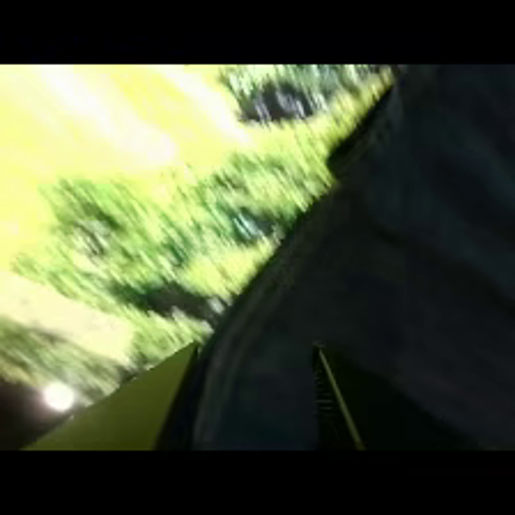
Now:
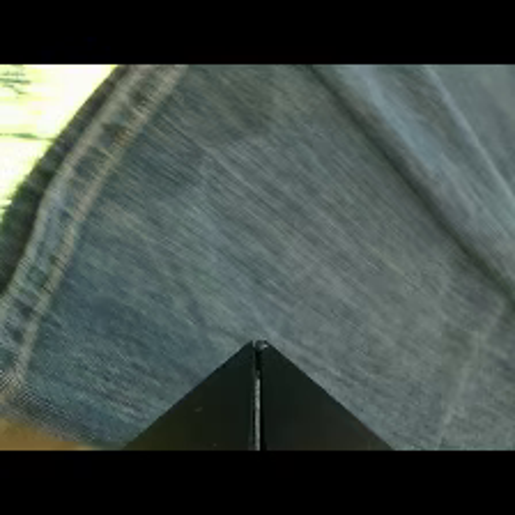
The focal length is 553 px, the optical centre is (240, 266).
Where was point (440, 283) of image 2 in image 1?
out of view
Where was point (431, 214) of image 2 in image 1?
out of view
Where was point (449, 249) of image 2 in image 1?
out of view
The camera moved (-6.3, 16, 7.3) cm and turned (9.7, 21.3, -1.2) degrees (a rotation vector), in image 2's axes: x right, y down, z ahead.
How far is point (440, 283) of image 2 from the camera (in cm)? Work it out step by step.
Match in image 1: out of view, so can't triangulate
Estimated depth ~ 39.6 cm
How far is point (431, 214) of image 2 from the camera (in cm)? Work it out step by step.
Match in image 1: out of view, so can't triangulate
Estimated depth ~ 38.3 cm
